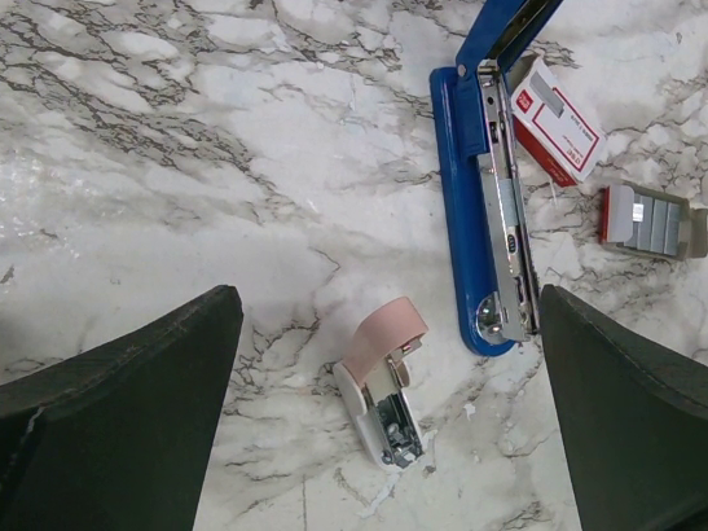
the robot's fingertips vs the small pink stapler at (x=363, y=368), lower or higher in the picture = Higher.
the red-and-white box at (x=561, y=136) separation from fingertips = 0.196 meters.
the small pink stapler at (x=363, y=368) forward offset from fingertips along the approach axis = 0.020 meters.
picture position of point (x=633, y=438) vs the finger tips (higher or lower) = Lower.
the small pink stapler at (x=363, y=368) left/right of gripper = Left.
